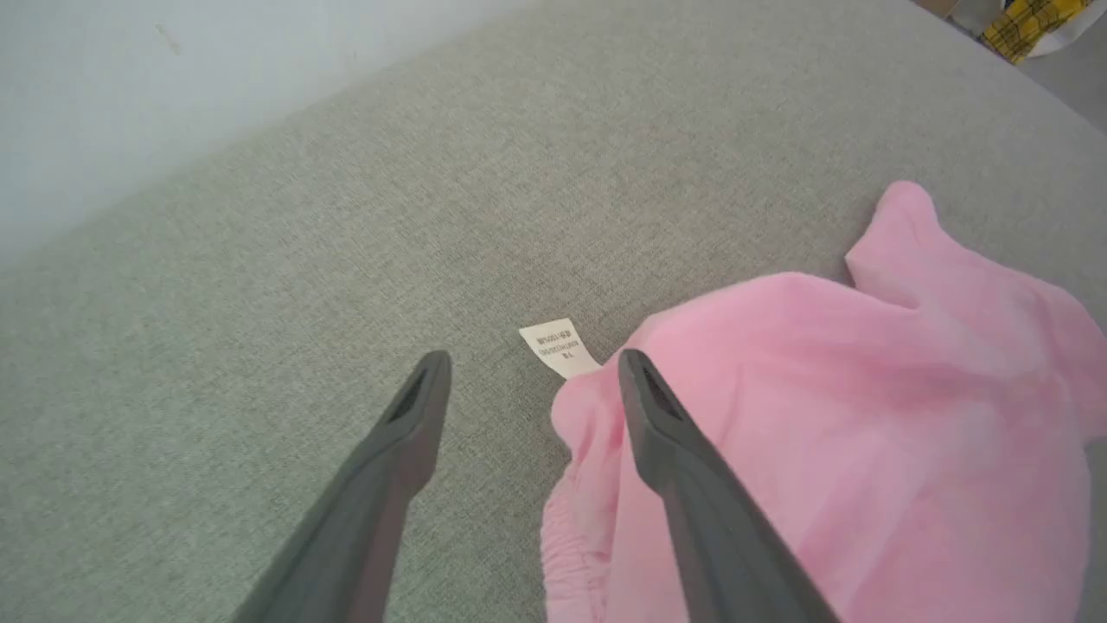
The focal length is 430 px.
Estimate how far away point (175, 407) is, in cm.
15.6
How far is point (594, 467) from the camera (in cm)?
13.7
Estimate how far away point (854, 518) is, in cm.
14.3
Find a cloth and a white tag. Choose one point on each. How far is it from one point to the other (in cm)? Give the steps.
Cloth: pixel (893, 401), depth ~ 17.0 cm
White tag: pixel (551, 338), depth ~ 17.9 cm
Difference across the image ~ 14.1 cm
Depth difference = 17.9 - 17.0 = 0.9 cm
Total distance = sqrt(difference across the image**2 + depth difference**2) = sqrt(14.1**2 + 0.9**2) = 14.1 cm
